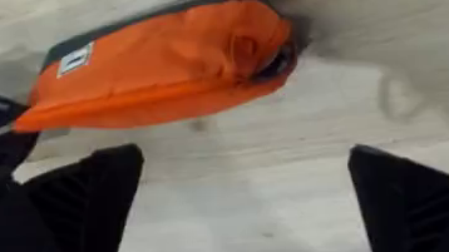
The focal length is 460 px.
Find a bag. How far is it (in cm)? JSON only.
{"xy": [161, 63], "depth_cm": 30.5}
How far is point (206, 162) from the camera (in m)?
0.431
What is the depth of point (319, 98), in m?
0.376
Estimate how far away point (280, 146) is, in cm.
40.3
